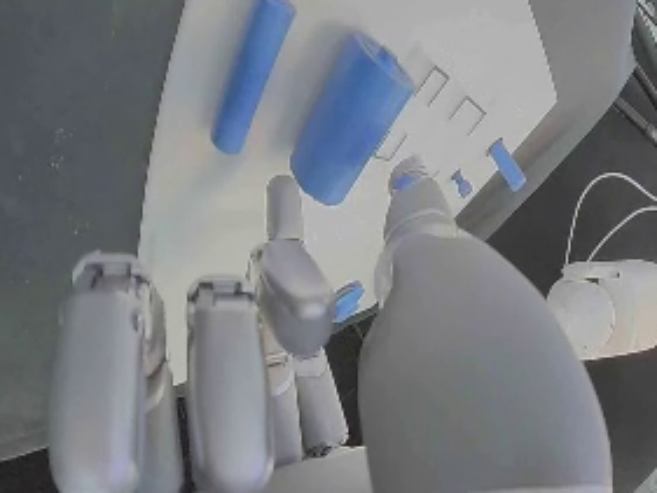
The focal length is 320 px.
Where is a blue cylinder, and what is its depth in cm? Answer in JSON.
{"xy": [365, 92], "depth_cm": 11.3}
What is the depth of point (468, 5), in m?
0.138
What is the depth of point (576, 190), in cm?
63.5
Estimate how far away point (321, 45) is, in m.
0.116
